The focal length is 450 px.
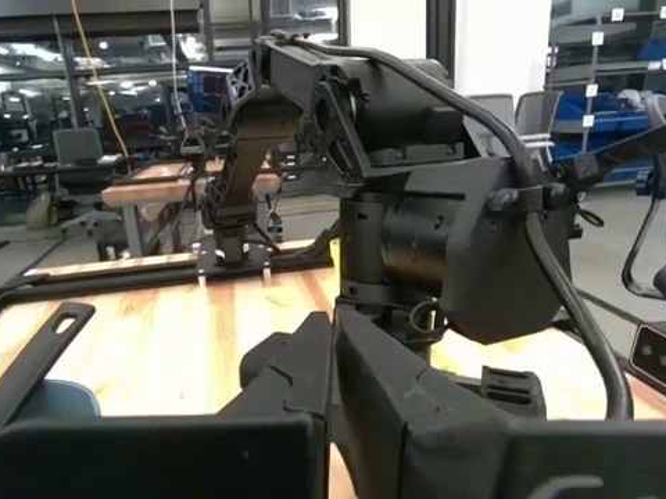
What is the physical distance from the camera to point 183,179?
6.574ft

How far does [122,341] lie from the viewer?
54.4 centimetres

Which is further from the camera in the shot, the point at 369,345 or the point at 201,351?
the point at 201,351

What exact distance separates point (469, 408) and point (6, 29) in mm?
5530

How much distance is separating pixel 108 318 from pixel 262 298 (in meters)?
0.222

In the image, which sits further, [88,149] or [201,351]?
[88,149]

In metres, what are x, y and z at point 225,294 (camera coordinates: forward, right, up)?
(0.679, -0.166, -0.069)

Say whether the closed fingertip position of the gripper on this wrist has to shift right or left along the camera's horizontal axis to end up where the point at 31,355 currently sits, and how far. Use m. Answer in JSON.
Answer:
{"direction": "left", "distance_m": 0.176}

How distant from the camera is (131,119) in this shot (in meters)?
4.388

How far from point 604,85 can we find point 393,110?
5.300 m

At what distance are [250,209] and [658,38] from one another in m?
5.493

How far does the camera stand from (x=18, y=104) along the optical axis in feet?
13.711

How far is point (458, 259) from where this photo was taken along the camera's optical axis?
221 mm

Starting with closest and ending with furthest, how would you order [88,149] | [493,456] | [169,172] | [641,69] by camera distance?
[493,456] < [169,172] < [88,149] < [641,69]

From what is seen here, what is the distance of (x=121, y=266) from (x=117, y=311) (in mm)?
200

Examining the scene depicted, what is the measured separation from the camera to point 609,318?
232.8 centimetres

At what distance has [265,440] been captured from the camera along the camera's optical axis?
0.034 m

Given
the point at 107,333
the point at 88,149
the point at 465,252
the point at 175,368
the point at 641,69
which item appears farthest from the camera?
the point at 641,69

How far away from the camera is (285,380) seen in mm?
69

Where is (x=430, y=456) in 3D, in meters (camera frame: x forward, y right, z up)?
(0.053, 0.011, -0.024)

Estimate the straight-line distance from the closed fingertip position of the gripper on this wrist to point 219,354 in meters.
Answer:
0.430

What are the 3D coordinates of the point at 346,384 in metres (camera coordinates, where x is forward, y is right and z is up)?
(0.089, 0.002, -0.027)

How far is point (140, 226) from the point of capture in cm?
213.1

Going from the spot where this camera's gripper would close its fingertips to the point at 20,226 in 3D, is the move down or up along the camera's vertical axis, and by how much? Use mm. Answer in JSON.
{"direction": "up", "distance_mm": 264}

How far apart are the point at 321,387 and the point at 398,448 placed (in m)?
0.014

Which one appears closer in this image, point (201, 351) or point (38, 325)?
point (201, 351)

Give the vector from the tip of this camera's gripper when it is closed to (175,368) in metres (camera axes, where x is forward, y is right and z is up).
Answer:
(0.373, -0.175, -0.111)
